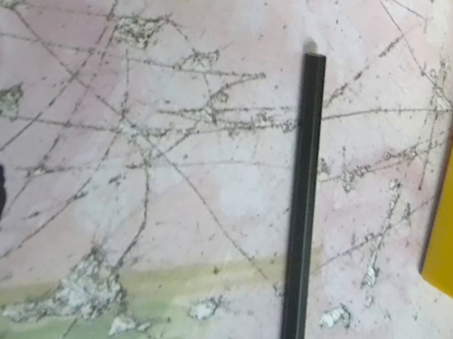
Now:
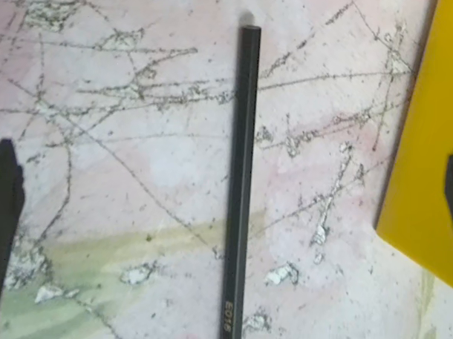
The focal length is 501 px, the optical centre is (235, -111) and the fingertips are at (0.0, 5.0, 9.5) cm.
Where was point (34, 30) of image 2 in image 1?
[121, 46]
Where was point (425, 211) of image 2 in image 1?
out of view
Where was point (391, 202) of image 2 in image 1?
[436, 244]
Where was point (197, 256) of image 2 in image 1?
[258, 292]
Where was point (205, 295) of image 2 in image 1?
[265, 335]
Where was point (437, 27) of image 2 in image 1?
out of view
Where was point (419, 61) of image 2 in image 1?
out of view
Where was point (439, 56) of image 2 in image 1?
out of view
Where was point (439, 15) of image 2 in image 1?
out of view
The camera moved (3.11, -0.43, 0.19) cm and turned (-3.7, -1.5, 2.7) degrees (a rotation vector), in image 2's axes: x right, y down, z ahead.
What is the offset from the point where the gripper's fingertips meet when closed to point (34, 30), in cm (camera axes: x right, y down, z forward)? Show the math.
Match in image 1: (121, 46)
Lens distortion: small
Corrected for the turn = (121, 46) rotated by (3.7, 1.5, -2.7) degrees = (143, 15)
Parallax in x = 143 − 34 = 109 px
Pixels from centre = 143 − 235 = -92 px
Depth = (focal length × move right − pixels from centre × move ahead) / parallax = (501 × 3.11 − (-92) × 0.19) / 109 = (1558.11 − (-17.48)) / 109 = 1575.59 / 109 = 14.5 cm
Right of the camera ≈ -5.8 cm
Down from the camera ≈ 3.8 cm
From the fingertips = (right, down, depth) − fingertips = (-5.8, 3.8, 14.5) − (0.0, 5.0, 9.5) = (-5.8, -1.2, 5.0) cm
Between the fingers? no
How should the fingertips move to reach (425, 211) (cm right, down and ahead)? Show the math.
Match in image 1: out of view, so can't triangulate
Depth ≈ 21.1 cm
Right of the camera ≈ 8.0 cm
Down from the camera ≈ 12.7 cm
From the fingertips = (right, down, depth) − fingertips = (8.0, 12.7, 21.1) − (0.0, 5.0, 9.5) = (8.0, 7.7, 11.6) cm
Between the fingers? no
